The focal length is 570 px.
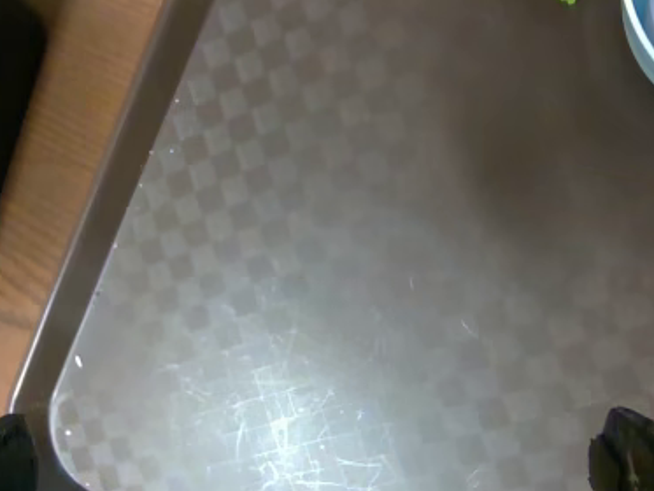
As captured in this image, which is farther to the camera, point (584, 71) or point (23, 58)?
point (23, 58)

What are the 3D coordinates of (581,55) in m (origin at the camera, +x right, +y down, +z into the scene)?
(0.097, -0.073, 0.222)

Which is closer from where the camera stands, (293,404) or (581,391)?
(581,391)

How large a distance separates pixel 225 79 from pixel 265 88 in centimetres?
2.0

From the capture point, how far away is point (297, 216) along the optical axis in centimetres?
25.2

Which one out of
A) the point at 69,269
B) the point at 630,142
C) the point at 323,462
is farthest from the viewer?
the point at 69,269

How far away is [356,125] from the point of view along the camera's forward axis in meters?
0.24

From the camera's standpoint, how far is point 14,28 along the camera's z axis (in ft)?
0.86

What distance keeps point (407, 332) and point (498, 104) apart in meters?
0.10

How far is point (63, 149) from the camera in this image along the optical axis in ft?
0.94

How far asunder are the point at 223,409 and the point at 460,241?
132 mm

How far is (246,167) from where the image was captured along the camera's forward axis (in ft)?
0.84

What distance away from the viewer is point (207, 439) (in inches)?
10.44

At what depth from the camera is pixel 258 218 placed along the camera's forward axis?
0.26m

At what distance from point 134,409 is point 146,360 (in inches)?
1.02

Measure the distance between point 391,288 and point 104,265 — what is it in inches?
5.60

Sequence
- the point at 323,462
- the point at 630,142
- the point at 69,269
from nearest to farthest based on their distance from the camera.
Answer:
1. the point at 630,142
2. the point at 323,462
3. the point at 69,269

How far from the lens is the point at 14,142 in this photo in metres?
0.29

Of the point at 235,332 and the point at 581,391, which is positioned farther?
the point at 235,332

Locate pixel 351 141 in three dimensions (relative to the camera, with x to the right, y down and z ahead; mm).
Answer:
(10, -45, 245)

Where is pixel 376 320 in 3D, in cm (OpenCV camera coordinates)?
(2.1, 3.2, 24.4)

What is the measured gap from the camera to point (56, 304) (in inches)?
10.84

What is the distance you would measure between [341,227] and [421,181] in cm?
3.9
